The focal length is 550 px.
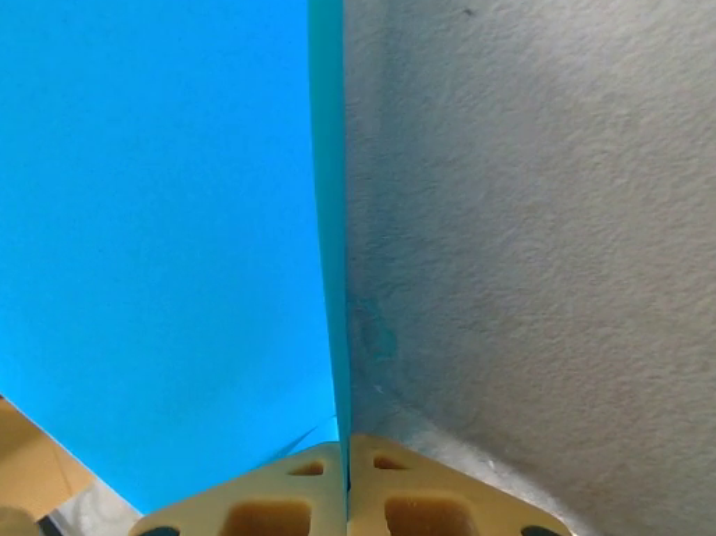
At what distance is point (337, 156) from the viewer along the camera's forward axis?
0.309ft

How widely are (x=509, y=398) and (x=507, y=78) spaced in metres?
0.049

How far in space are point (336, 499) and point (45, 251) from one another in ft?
0.223

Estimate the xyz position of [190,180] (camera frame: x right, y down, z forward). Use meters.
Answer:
(-0.029, -0.015, 0.095)

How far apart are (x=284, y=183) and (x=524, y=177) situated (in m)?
0.039

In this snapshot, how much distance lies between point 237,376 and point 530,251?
0.063m

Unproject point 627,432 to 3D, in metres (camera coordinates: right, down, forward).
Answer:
(0.038, 0.023, 0.077)

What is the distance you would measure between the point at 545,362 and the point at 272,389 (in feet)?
0.179

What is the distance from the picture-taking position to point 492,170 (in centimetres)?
7.9

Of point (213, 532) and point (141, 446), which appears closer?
point (213, 532)

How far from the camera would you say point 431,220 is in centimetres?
8.9

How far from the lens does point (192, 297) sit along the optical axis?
0.104 metres

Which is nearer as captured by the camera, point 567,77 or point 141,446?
point 567,77

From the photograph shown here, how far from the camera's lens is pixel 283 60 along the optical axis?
0.086 metres

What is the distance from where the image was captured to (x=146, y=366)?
0.357 ft

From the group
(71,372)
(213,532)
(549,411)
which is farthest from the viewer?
(71,372)

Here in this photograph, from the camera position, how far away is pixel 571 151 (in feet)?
0.232

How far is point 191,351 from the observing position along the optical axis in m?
0.108

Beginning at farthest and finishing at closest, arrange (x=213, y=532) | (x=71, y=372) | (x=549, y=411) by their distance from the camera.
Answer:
(x=71, y=372) → (x=549, y=411) → (x=213, y=532)

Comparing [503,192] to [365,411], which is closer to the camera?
[503,192]

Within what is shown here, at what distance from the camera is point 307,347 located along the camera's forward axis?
0.347 feet

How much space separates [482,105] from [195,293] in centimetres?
6.1

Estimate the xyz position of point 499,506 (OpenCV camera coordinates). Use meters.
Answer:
(0.018, 0.030, 0.069)
